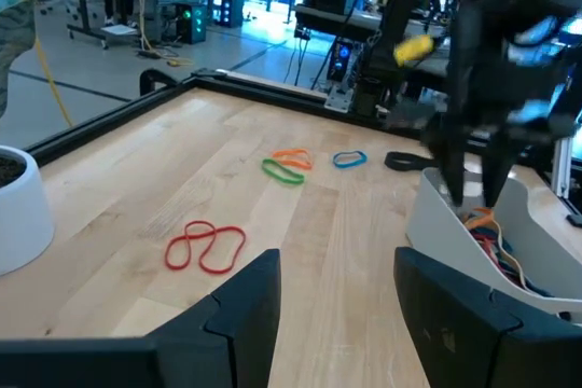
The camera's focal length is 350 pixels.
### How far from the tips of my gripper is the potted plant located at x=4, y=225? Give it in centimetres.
~27.8 cm

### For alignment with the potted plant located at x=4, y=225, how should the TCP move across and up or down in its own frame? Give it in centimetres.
left 23.5 cm, down 5.3 cm

